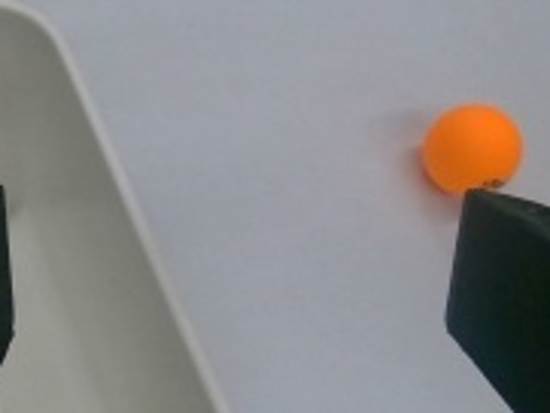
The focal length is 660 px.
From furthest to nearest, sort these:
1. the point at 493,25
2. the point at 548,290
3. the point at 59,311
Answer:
the point at 493,25 → the point at 59,311 → the point at 548,290

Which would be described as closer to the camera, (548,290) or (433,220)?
(548,290)

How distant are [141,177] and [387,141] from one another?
12.1 centimetres

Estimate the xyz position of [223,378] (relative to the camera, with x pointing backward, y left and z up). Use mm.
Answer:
(-240, 20, -63)

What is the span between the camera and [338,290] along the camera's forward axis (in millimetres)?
274

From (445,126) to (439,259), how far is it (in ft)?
0.19

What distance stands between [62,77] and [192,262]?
10.9cm

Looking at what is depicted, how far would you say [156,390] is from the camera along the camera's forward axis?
0.545 feet

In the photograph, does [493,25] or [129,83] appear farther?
[493,25]

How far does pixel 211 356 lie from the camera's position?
0.24 m

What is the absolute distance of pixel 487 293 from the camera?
99mm

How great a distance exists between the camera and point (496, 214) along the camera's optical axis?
9.7 centimetres

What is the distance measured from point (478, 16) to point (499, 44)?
0.067 feet

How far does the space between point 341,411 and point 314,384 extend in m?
0.01

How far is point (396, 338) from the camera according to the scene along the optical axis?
0.27m

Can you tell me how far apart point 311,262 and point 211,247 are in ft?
0.14

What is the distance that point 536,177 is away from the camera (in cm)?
34.5

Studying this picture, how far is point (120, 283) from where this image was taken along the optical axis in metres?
0.17

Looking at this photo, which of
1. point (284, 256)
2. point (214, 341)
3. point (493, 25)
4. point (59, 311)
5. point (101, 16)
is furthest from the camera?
point (493, 25)

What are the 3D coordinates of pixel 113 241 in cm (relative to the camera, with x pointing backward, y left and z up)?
(-16.4, 4.1, -0.9)

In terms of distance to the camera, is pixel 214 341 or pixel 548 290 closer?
pixel 548 290

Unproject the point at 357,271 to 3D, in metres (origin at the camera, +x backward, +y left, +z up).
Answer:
(-0.282, -0.032, -0.027)

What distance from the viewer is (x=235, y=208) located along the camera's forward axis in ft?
0.91
